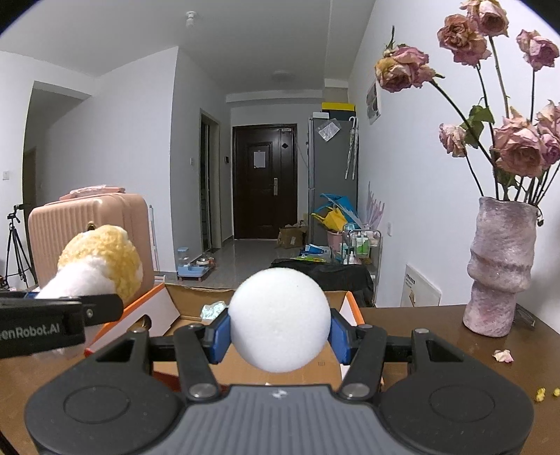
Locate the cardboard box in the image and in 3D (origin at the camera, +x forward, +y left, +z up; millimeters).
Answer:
(196, 300), at (435, 147, -84)

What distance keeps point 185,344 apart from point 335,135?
2936mm

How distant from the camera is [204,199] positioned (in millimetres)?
3582

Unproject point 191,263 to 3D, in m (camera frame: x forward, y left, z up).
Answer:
(2.952, 1.053, -0.120)

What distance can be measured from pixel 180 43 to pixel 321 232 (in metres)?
2.76

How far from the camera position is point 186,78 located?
243.8 centimetres

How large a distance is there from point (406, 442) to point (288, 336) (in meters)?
0.08

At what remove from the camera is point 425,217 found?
1.10 meters

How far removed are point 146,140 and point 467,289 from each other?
9.750 ft

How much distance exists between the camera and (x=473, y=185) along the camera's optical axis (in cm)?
67.8

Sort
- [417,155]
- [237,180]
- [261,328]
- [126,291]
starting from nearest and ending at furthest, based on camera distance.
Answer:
1. [261,328]
2. [126,291]
3. [417,155]
4. [237,180]

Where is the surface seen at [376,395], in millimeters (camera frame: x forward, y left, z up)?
(56, -24, -36)

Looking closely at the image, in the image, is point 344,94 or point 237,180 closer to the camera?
point 344,94

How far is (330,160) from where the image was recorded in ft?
8.87

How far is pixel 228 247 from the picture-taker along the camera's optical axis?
4.16 metres

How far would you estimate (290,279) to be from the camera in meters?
0.13

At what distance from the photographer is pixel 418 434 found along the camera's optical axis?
37 mm

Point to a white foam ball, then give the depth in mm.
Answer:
[280, 319], 119 mm

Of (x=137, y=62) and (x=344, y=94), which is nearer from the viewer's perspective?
(x=137, y=62)
